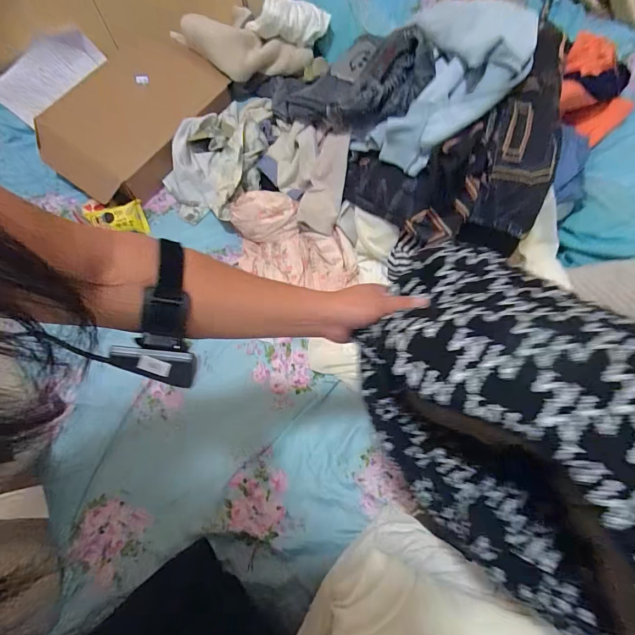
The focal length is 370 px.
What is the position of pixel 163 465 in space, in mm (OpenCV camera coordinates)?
(-259, 249, 626)

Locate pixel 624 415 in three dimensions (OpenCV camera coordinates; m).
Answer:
(0.192, 0.061, 0.232)

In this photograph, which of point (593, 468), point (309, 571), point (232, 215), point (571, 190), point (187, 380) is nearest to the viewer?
point (593, 468)

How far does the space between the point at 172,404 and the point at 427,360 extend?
1.727ft

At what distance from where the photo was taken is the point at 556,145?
543mm

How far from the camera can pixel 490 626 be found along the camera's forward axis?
35.4 cm

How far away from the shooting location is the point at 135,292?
308mm

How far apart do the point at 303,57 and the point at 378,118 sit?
472mm

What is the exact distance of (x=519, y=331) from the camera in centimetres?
28.0

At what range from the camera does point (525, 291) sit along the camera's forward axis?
0.342m

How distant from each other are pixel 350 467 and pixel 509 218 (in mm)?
457

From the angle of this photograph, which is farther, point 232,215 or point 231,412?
point 232,215

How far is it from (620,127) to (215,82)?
2.920 ft

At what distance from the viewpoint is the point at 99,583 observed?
1.689ft

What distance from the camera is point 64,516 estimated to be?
567 millimetres

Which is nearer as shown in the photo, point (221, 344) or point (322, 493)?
point (322, 493)

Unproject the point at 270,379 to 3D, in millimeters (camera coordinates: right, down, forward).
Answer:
(-85, 113, 675)

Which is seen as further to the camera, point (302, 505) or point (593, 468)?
point (302, 505)

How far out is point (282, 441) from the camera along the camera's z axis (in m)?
0.630

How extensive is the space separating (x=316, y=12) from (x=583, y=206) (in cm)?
74.0

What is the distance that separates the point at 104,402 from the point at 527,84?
2.716 feet

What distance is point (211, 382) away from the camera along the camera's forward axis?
673 millimetres

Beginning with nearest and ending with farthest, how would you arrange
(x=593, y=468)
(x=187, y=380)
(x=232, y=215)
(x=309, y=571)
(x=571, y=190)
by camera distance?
(x=593, y=468), (x=187, y=380), (x=309, y=571), (x=571, y=190), (x=232, y=215)
